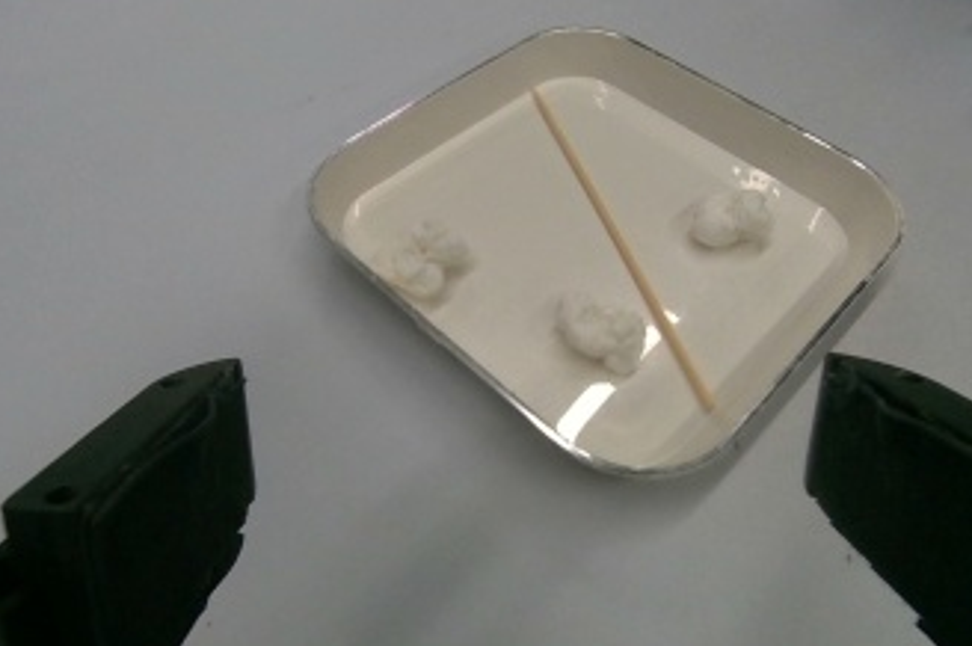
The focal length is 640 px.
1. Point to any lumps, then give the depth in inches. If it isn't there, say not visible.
(600,330), 7 inches
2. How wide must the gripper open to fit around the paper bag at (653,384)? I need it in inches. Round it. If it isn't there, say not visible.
not visible
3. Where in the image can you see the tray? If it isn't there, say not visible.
(502,182)
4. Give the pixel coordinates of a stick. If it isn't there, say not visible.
(620,250)
